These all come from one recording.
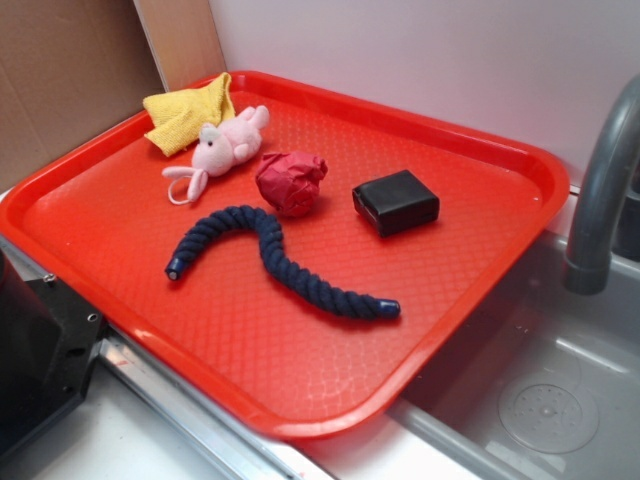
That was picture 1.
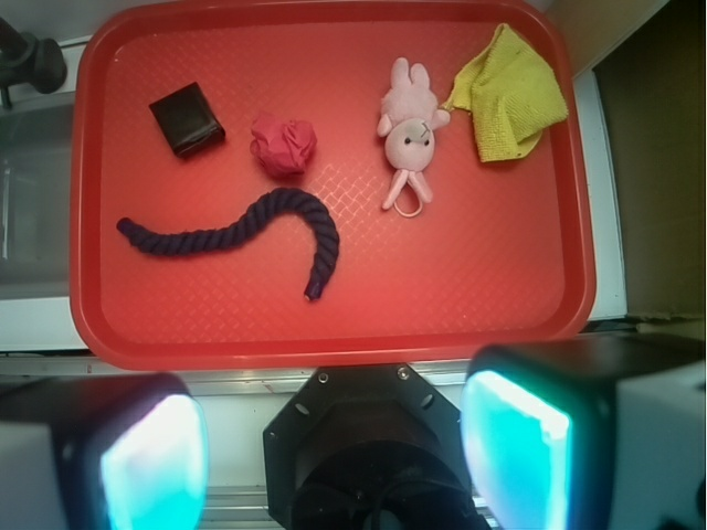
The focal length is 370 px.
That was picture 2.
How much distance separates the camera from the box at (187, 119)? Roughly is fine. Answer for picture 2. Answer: 11 in
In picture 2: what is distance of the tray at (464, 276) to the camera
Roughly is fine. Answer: 11 in
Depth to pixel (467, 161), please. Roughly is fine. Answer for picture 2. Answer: 12 in
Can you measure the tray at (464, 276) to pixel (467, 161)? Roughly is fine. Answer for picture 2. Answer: 4 in
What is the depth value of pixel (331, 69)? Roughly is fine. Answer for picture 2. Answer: 12 in
